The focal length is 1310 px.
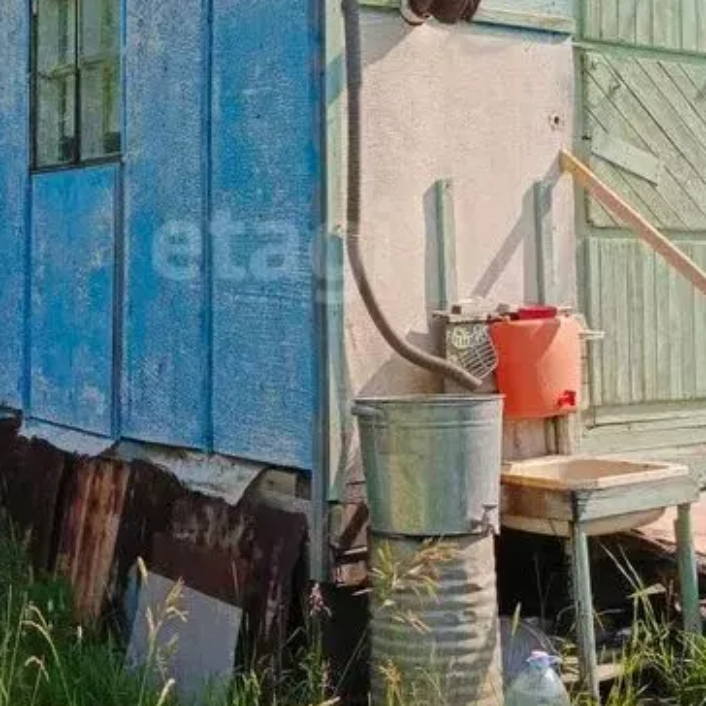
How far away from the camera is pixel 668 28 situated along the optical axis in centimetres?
610

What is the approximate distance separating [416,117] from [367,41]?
0.36 meters

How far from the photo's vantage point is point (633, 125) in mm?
5963

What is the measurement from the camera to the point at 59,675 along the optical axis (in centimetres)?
482

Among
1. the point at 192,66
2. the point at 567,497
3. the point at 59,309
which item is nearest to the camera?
the point at 567,497

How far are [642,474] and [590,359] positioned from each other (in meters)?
1.15

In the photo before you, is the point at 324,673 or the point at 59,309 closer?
the point at 324,673

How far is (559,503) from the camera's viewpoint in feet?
15.1

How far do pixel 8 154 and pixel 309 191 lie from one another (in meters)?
2.75

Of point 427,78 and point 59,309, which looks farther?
point 59,309

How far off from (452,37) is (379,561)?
2.11m

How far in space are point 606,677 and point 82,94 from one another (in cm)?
365

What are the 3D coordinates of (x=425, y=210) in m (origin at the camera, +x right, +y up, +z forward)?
(0.28, 0.56, 5.10)

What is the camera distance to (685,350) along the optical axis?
6252 mm

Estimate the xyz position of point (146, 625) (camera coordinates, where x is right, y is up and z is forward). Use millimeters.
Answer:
(-853, -1118, 5469)

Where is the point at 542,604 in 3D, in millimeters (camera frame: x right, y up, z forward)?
(756, -1004, 5440)

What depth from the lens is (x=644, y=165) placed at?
19.7 feet

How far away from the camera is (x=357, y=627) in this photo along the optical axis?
494 centimetres

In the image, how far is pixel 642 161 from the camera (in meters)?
6.00

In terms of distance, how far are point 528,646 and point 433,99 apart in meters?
2.06

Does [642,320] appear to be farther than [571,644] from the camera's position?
Yes

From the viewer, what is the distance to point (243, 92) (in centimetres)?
519

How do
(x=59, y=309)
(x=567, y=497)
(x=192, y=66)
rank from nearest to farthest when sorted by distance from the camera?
1. (x=567, y=497)
2. (x=192, y=66)
3. (x=59, y=309)
